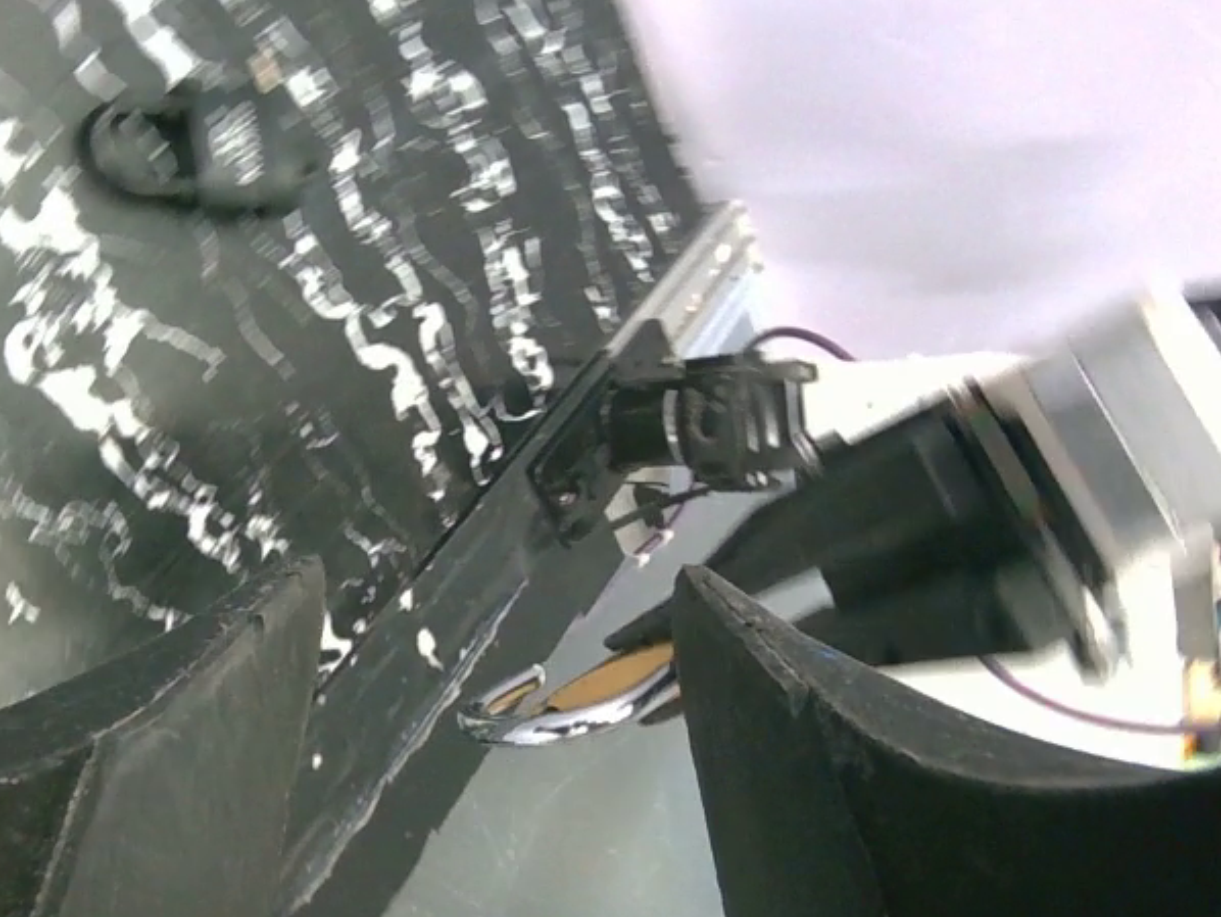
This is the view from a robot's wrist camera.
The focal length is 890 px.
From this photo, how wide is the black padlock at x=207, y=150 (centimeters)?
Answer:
Around 5.1 cm across.
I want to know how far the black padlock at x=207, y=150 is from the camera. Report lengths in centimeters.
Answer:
The depth is 37.2 cm.
